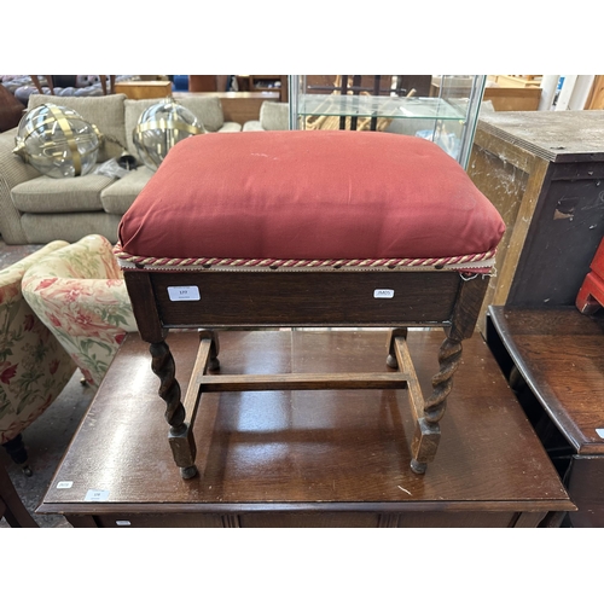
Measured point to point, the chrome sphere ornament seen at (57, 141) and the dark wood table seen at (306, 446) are 196.0 cm apart.
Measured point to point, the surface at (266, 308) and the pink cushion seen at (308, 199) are 17.7 cm apart.
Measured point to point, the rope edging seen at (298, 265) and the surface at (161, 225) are 19.4 cm apart.
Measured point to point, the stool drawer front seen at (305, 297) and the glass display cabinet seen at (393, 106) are 73.4 cm apart.
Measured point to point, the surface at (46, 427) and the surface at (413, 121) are 122.2 cm apart.
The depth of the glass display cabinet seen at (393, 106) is 140.8 cm.
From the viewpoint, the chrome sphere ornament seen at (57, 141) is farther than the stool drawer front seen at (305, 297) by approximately 160.6 cm.
